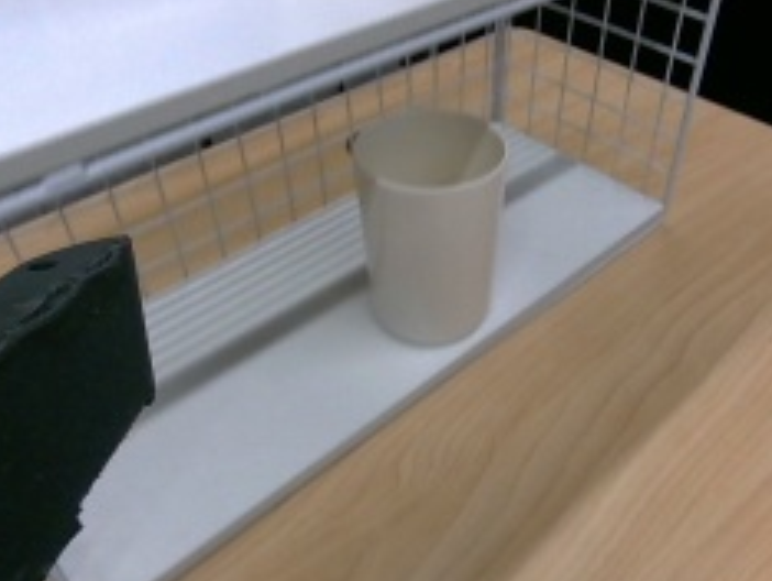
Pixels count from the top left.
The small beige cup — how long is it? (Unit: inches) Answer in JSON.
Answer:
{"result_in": 4.7}
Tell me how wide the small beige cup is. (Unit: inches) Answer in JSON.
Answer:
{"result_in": 2.4}
